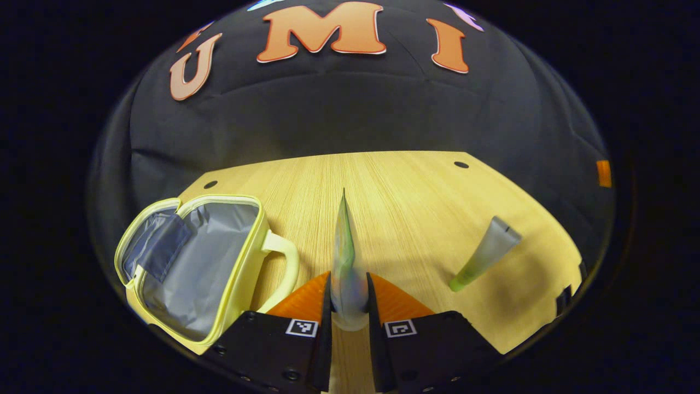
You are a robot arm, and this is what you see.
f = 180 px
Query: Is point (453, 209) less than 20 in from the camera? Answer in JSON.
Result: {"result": true}
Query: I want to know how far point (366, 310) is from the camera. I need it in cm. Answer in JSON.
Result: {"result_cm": 9.8}
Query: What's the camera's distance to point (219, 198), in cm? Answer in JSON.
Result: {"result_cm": 27.3}
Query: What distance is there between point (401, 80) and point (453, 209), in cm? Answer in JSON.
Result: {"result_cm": 45.3}
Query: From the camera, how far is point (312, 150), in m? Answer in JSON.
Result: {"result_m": 0.567}
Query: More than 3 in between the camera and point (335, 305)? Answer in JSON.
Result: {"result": true}
